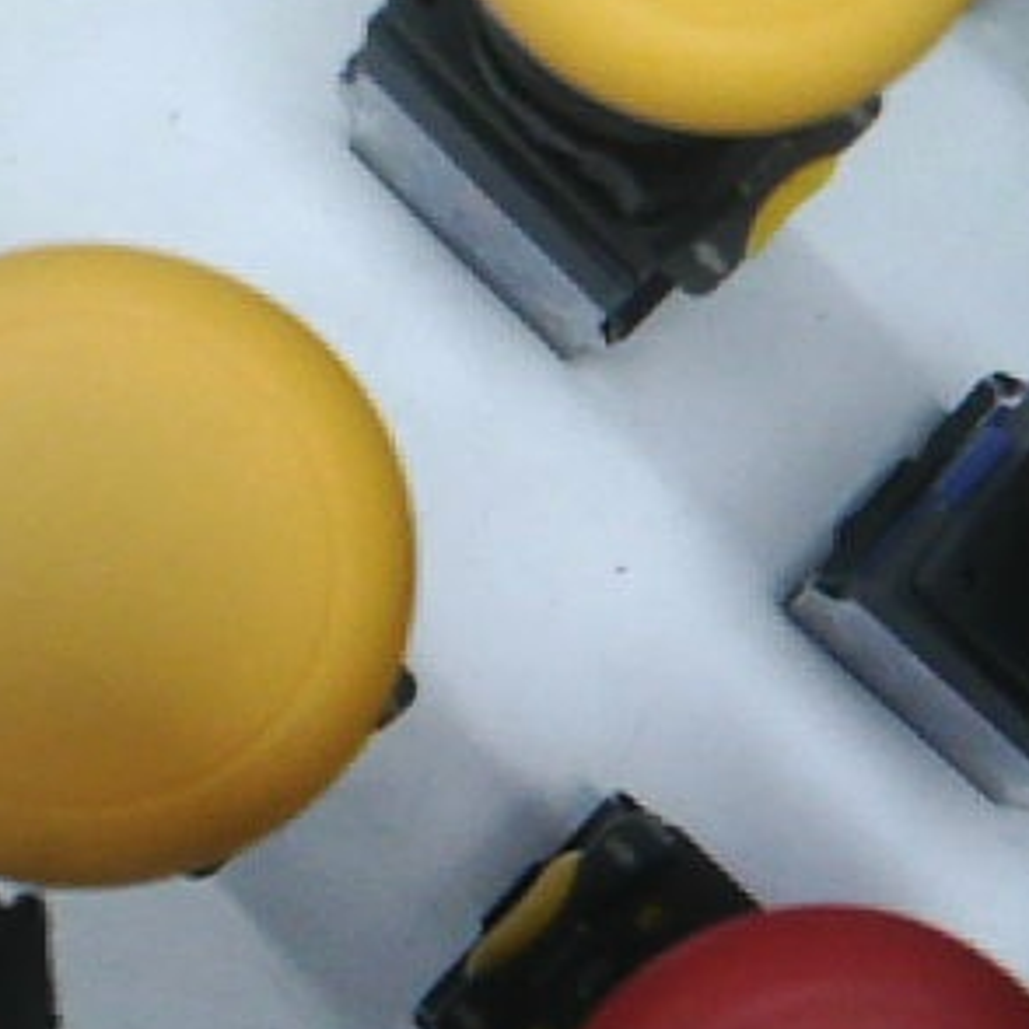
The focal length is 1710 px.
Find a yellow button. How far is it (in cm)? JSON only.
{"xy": [85, 523], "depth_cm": 10.0}
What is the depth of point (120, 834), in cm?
10.0
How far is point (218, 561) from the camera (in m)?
0.101
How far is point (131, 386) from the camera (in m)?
0.101
